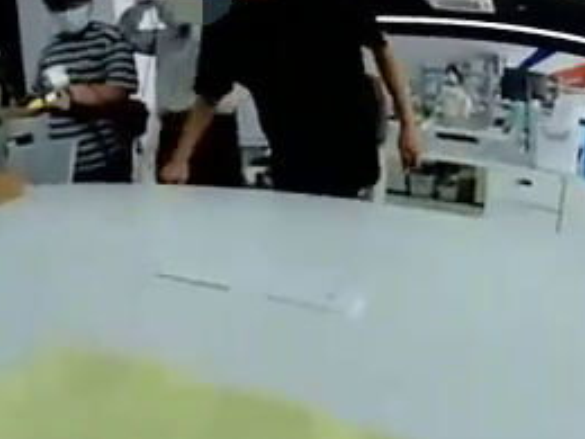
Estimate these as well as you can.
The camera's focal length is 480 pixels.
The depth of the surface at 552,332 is 51.7 centimetres.
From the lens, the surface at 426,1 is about 529.9 centimetres away.
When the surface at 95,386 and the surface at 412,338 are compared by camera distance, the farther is the surface at 412,338.
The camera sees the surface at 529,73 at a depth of 512.0 centimetres.
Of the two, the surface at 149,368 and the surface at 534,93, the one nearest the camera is the surface at 149,368.
